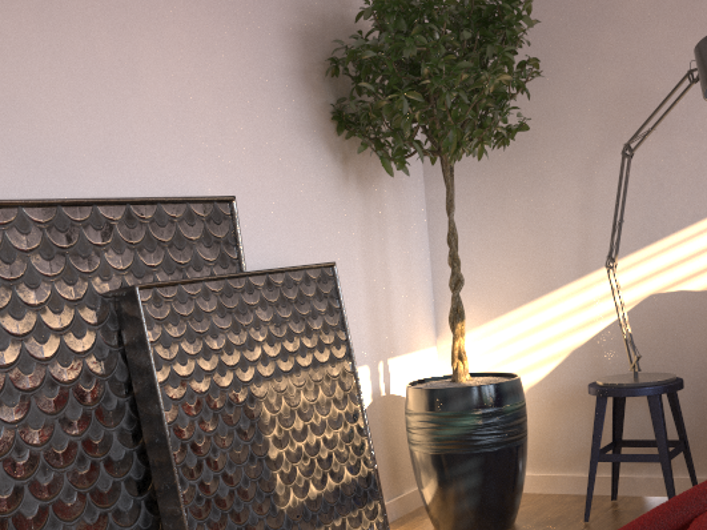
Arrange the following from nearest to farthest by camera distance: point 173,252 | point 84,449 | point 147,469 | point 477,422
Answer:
point 84,449
point 147,469
point 173,252
point 477,422

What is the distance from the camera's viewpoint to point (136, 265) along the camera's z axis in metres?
3.15

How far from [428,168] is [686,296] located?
3.83 ft

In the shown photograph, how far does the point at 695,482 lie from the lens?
4.30m

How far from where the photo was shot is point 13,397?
270cm

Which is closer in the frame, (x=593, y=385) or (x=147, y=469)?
(x=147, y=469)

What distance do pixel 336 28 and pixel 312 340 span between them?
127cm

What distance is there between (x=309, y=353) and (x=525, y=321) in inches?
52.7

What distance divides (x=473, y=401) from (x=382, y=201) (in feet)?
3.09

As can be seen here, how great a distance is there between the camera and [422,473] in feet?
13.7

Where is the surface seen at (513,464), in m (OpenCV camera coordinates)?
(0.56, 0.70, 4.12)

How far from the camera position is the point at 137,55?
133 inches

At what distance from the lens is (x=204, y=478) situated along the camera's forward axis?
10.2 feet

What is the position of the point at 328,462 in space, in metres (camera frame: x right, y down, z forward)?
(-0.08, 0.62, 3.65)

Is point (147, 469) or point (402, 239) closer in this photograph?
point (147, 469)

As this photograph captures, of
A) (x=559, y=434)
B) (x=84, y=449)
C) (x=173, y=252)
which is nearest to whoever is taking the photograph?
(x=84, y=449)

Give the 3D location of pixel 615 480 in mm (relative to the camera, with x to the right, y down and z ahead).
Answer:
(1000, 818, 4462)

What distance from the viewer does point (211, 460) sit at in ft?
10.3

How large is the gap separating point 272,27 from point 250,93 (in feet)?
0.92

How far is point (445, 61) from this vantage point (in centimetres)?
406

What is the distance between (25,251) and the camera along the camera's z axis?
9.22 ft

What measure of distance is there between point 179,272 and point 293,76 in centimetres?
106

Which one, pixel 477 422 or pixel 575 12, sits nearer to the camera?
pixel 477 422
